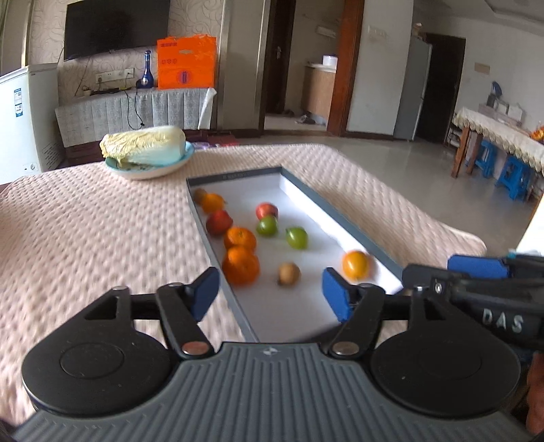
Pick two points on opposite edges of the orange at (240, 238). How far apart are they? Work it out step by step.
Physical span ~ 3.7 cm
Edges: (224, 237), (256, 239)
Span in the image = sqrt((256 - 224)**2 + (239 - 237)**2) = 32 px
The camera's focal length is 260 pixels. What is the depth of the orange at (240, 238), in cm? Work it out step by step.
Depth = focal length * physical span / span in the image = 260 * 3.7 / 32 = 30.1 cm
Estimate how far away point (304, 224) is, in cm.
37.3
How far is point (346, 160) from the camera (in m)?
0.646
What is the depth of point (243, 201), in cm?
40.9
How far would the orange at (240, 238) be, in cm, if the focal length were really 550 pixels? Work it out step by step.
Depth = focal length * physical span / span in the image = 550 * 3.7 / 32 = 63.6 cm
